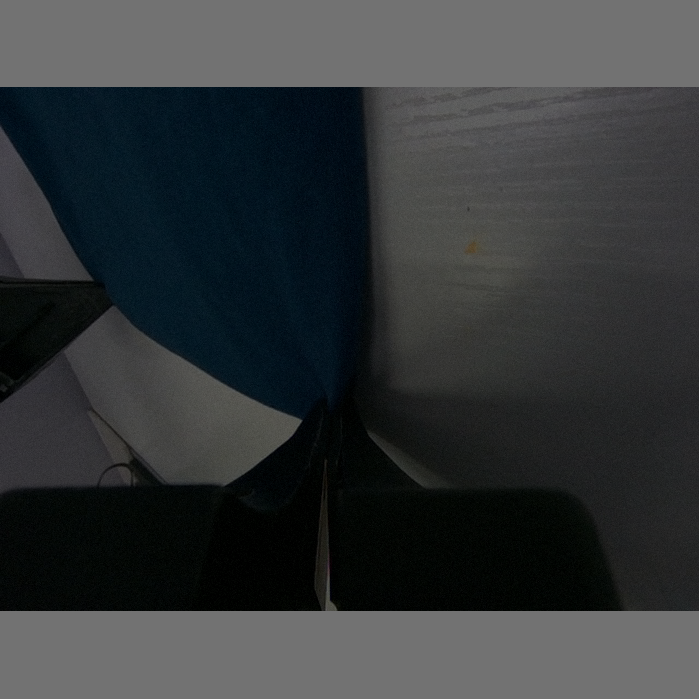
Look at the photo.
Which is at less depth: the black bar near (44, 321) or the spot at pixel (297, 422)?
spot at pixel (297, 422)

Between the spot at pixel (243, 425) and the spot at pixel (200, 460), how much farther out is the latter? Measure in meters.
0.105

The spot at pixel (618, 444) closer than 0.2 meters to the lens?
Yes.

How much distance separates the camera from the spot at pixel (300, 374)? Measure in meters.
0.152

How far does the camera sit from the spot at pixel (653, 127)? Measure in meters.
0.061

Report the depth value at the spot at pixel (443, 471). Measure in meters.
0.129

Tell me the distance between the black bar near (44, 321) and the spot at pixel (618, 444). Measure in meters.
0.308

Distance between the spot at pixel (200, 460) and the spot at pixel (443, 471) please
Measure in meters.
0.261

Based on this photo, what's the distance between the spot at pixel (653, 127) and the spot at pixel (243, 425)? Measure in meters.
0.214

